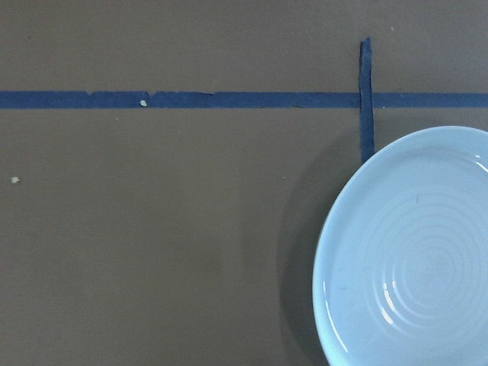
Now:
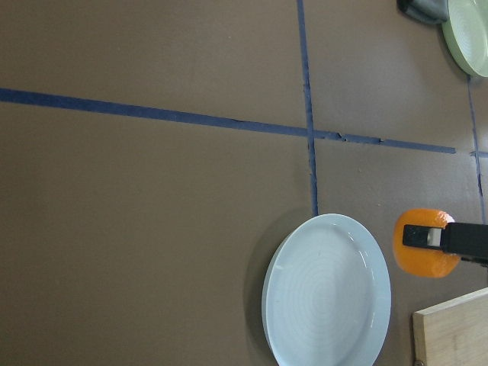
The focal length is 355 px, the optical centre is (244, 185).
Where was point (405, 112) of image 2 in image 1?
out of view
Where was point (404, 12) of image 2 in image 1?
out of view
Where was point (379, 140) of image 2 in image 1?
out of view
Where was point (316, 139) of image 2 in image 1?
out of view
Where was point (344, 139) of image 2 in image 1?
out of view
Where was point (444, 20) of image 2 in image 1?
out of view
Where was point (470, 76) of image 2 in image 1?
out of view
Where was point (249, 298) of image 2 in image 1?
out of view
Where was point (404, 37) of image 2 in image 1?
out of view
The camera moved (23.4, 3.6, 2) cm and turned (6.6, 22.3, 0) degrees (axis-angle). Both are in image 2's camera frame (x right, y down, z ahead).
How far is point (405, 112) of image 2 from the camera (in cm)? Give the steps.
Same point in image 1: out of view, so can't triangulate
Estimated depth: about 52.5 cm
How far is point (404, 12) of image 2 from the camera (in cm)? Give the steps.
Same point in image 1: out of view, so can't triangulate
Estimated depth: about 55.0 cm
